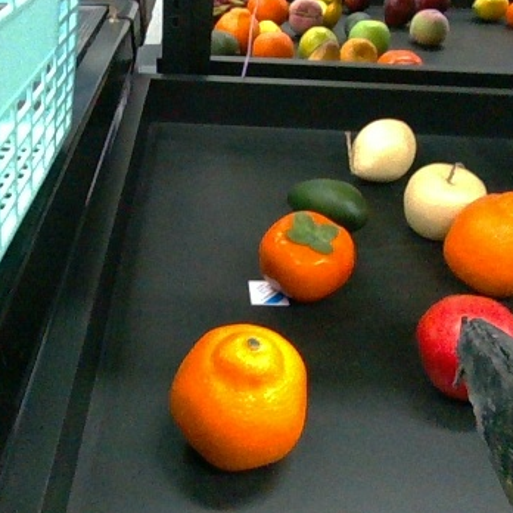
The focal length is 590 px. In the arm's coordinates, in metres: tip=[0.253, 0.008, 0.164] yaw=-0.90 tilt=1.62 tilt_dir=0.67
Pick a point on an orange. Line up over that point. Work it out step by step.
Orange: at (239, 392)
Going straight down, the gripper lands: below the picture
Offset right in the picture ≈ 0.042 m
Offset up in the picture ≈ 0.209 m
Picture right, in the arm's axes = (cos(yaw), sin(yaw)) = (cos(-0.90), sin(-0.90)) = (0.622, -0.783)
Picture up, in the arm's axes = (-sin(yaw), cos(yaw)) = (0.783, 0.622)
Move = offset right × picture right + offset up × picture up = 0.042 × (0.622, -0.783) + 0.209 × (0.783, 0.622) = (0.190, 0.097) m
New position = tip + move = (0.253, 0.008) + (0.190, 0.097) = (0.443, 0.105) m
Length of the move = √(0.190² + 0.097²) = 0.213 m
Lined up before moving (within 0.02 m)? 0.213 ≥ 0.02, so no
